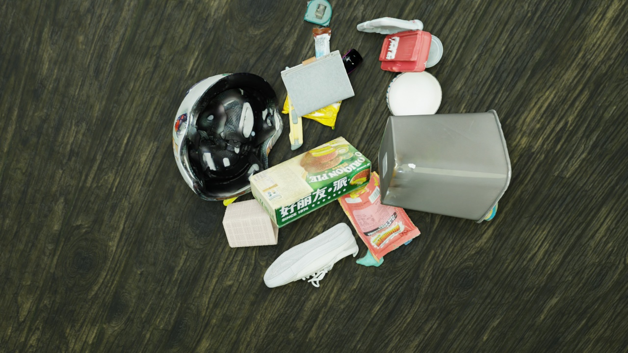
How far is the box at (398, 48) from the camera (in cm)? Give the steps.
Opposite edges: (360, 31), (427, 31)
True size parallel to the image plane: about 13.1 cm
Size in the image = 427 - 360 = 67 px
Focal length: about 450 px
Depth = focal length * true size / size in the image = 450 * 13.1 / 67 = 88.0 cm
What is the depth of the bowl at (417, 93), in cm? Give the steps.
Opposite edges: (386, 94), (442, 94)
True size parallel to the image plane: about 12.4 cm
Size in the image = 442 - 386 = 56 px
Depth = focal length * true size / size in the image = 450 * 12.4 / 56 = 99.6 cm
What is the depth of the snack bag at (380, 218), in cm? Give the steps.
Opposite edges: (355, 189), (398, 247)
True size parallel to the image plane: about 16.7 cm
Size in the image = sqrt((398 - 355)^2 + (247 - 189)^2) = 72 px
Depth = focal length * true size / size in the image = 450 * 16.7 / 72 = 104.4 cm
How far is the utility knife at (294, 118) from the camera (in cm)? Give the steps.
Opposite edges: (288, 93), (292, 150)
True size parallel to the image plane: about 12.5 cm
Size in the image = sqrt((292 - 288)^2 + (150 - 93)^2) = 57 px
Depth = focal length * true size / size in the image = 450 * 12.5 / 57 = 98.7 cm
